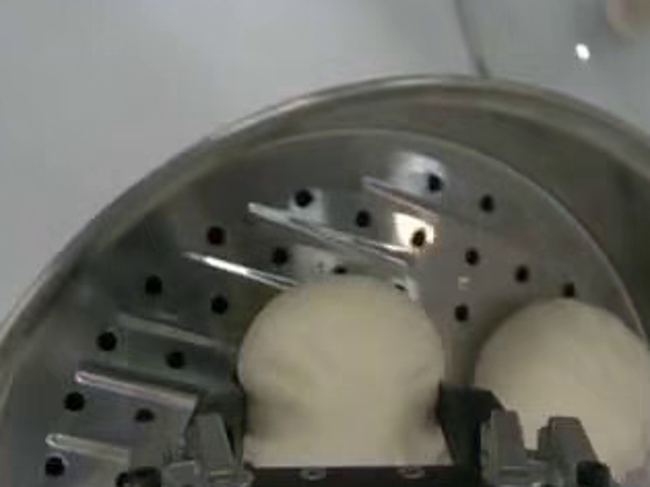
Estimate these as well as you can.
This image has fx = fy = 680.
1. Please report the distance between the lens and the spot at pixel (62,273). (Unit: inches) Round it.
6in
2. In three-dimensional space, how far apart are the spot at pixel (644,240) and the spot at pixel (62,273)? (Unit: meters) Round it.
0.22m
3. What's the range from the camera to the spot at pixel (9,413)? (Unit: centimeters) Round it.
21cm
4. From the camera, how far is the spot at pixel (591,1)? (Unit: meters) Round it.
0.46m
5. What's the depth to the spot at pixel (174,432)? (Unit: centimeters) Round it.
24cm
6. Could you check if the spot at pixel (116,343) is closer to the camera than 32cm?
yes
